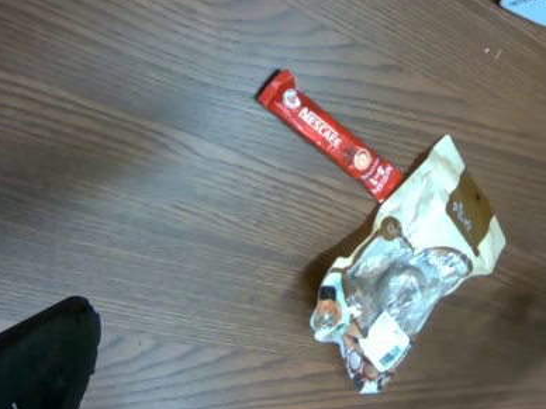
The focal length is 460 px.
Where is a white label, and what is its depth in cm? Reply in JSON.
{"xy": [386, 343], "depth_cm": 41.7}
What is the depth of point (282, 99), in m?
0.362
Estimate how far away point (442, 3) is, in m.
0.431
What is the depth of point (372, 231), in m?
0.422
